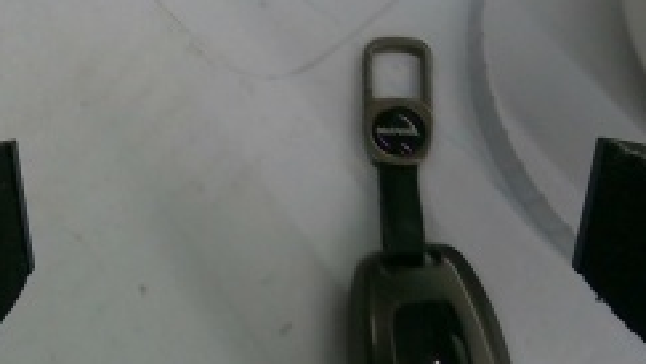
Estimate the camera's range to the dark glossy key fob seen at x=439, y=352. I need it in inches. No need to be exact. Answer in a sentence. Answer: I'd estimate 6 inches.
Find the depth of the spot at pixel x=429, y=171. I need it in inches. No need to be exact. Tell me briefly. Answer: Approximately 7 inches.
Compute the norm of the vector from the dark glossy key fob seen at x=439, y=352 to the spot at pixel x=463, y=107. I need it in inches. No need to be exact. Answer in a sentence. Answer: I get 3 inches.
Find the depth of the spot at pixel x=556, y=314. I need it in inches. No need to be exact. Tell me briefly. Answer: Roughly 7 inches from the viewpoint.
